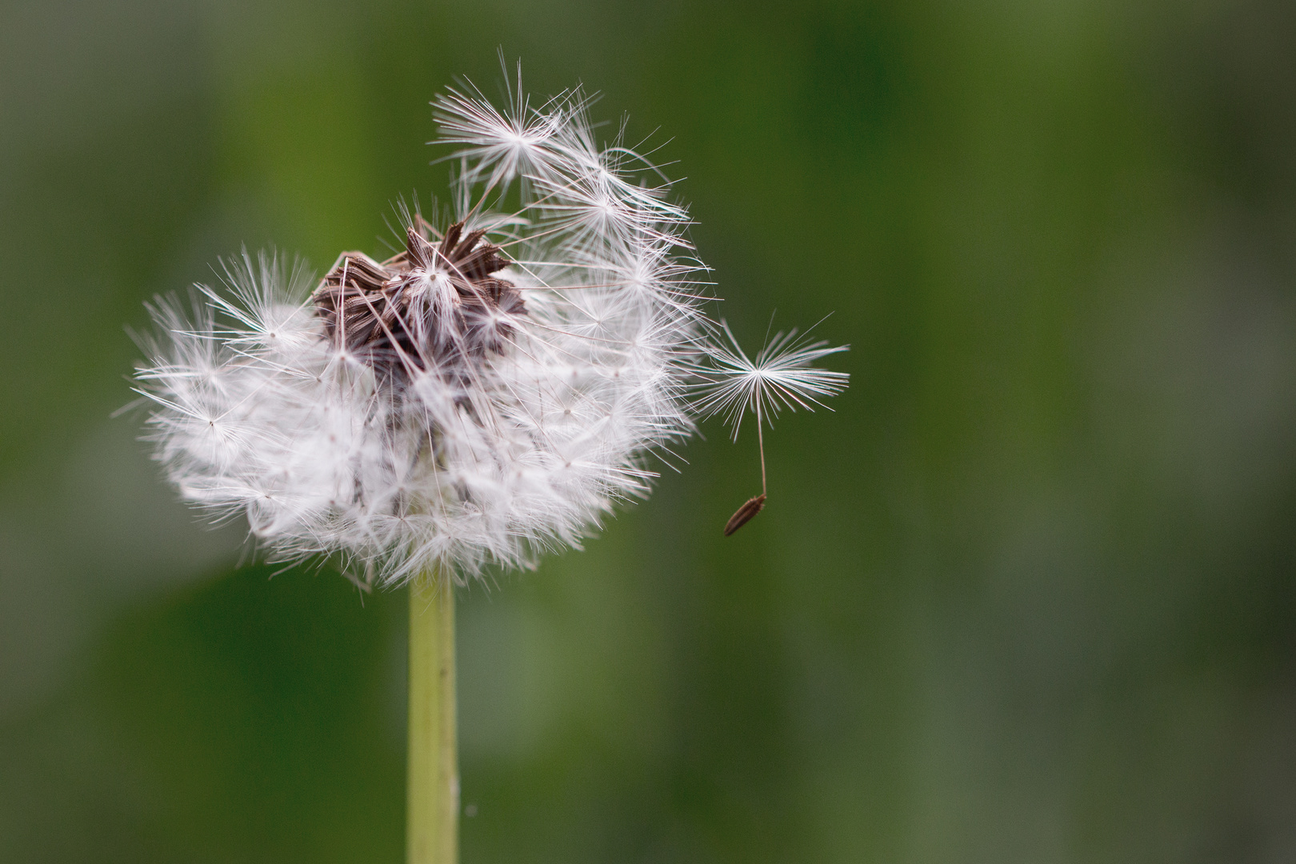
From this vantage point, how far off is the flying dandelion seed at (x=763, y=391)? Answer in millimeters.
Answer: 68
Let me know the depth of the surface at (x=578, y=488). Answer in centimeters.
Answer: 6.5
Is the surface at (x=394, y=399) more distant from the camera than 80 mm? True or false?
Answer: False
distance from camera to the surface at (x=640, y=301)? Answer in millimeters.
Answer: 71
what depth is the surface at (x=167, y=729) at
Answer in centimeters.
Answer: 9.4
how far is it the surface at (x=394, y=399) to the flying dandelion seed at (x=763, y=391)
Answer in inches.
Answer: 1.0
